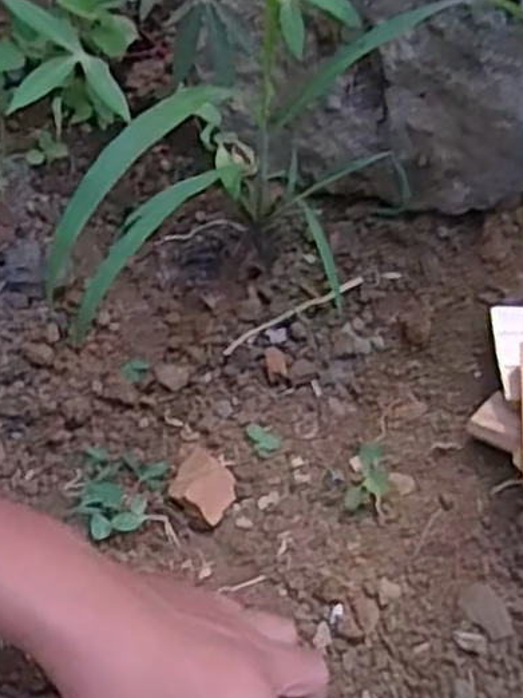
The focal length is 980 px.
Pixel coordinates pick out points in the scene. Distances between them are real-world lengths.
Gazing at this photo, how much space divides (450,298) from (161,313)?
0.617 feet

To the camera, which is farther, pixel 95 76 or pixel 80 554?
pixel 95 76

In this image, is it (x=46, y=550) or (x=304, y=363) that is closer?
(x=46, y=550)

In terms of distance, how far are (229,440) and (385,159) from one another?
199mm

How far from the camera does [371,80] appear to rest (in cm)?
59.5

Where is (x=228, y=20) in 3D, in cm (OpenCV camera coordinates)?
(-2.2, -21.9, 63.9)

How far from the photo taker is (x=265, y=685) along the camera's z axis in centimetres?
43.0

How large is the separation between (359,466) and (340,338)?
8.9 centimetres

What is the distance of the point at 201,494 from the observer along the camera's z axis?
1.856 ft

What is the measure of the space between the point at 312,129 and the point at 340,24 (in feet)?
0.251

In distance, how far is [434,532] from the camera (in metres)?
0.567

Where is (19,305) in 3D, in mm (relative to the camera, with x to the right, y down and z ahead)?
(-154, -28, 614)

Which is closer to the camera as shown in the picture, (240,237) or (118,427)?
(118,427)

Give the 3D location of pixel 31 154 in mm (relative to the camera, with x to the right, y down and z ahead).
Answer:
(-155, -131, 646)

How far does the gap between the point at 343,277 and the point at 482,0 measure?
19.5 cm

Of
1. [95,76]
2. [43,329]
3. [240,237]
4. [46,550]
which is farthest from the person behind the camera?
[240,237]

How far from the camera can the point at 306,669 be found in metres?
0.464

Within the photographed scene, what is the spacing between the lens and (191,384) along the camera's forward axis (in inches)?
23.99

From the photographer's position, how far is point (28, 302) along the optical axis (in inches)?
24.19

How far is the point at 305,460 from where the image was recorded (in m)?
0.596

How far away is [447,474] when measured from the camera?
0.585 metres

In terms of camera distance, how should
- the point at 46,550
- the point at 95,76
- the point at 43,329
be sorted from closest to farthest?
1. the point at 46,550
2. the point at 95,76
3. the point at 43,329

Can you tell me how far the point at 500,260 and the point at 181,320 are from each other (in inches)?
8.17
